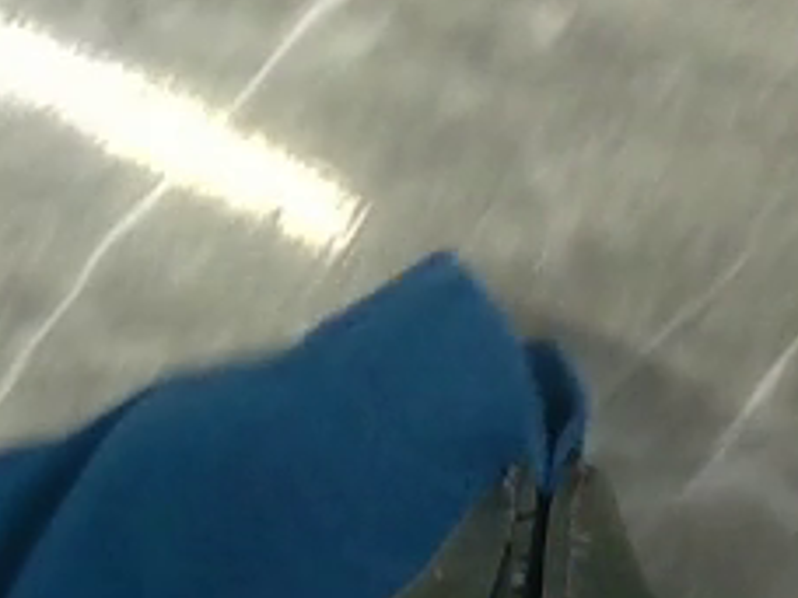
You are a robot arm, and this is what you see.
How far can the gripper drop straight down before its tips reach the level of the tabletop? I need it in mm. Roughly 121 mm.
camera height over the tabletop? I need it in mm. Roughly 271 mm.
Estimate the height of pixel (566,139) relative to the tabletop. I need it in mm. Roughly 0 mm.
